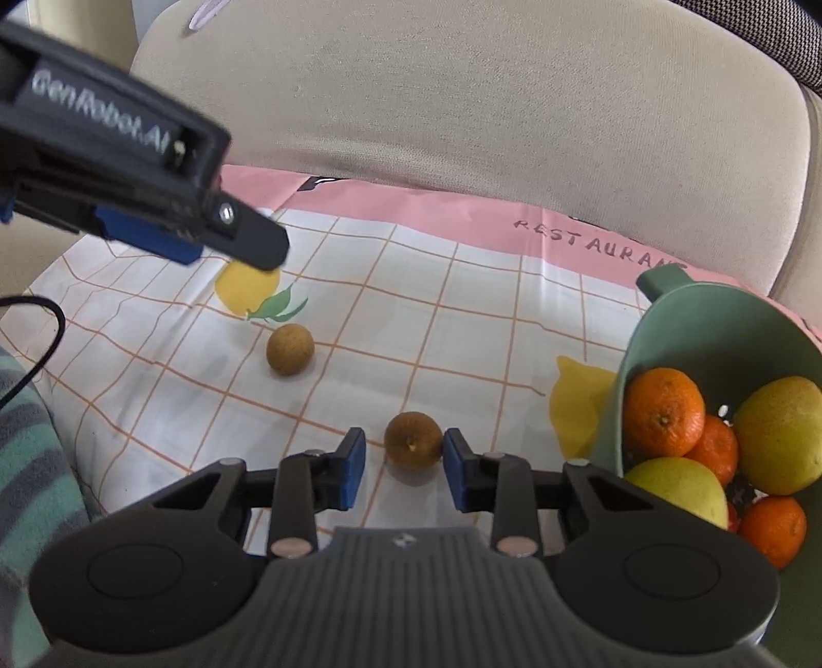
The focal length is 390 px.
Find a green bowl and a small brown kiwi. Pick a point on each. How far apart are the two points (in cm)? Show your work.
Green bowl: pixel (714, 332), depth ≈ 15.8 cm
Small brown kiwi: pixel (412, 439), depth ≈ 14.3 cm
Gap across the image ≈ 16.9 cm
Depth gap = 15.8 − 14.3 = 1.5 cm
Total distance = √(gap across the image² + depth gap²) = √(16.9² + 1.5²) = 17.0 cm
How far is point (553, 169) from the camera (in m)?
0.325
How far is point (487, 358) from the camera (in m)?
0.212
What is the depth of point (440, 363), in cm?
21.1
